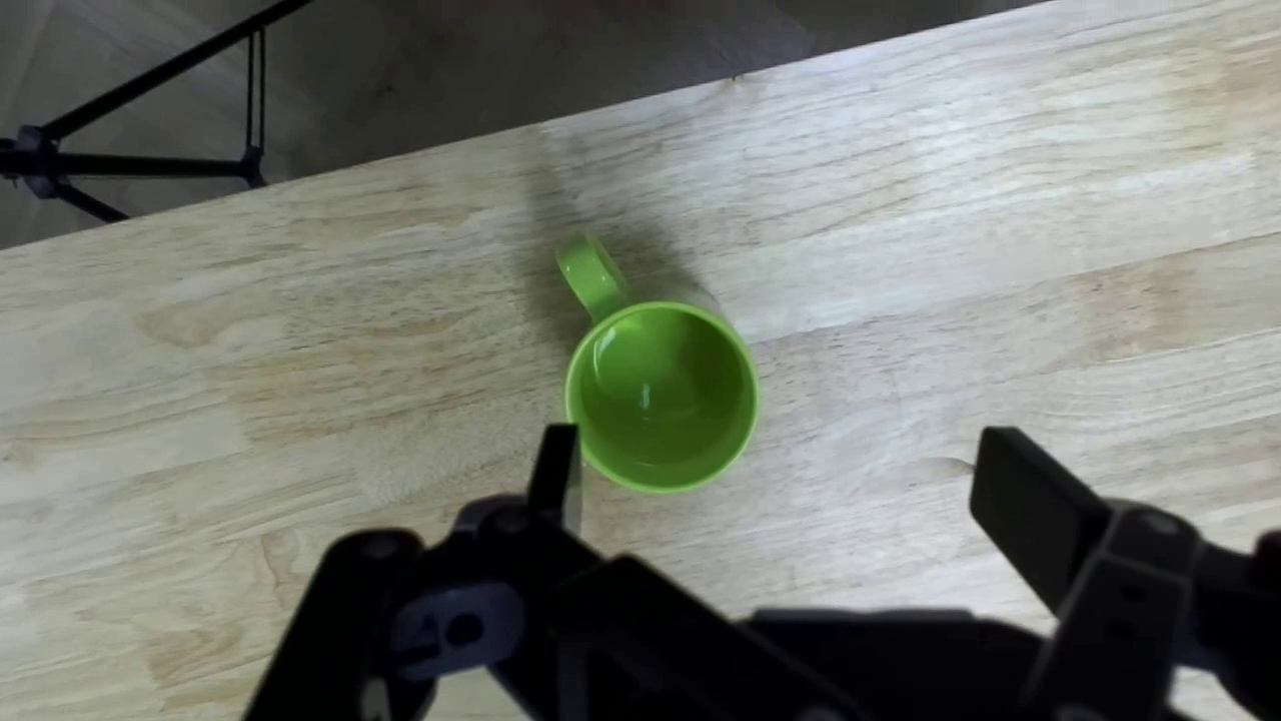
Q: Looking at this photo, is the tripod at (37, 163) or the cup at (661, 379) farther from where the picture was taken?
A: The tripod.
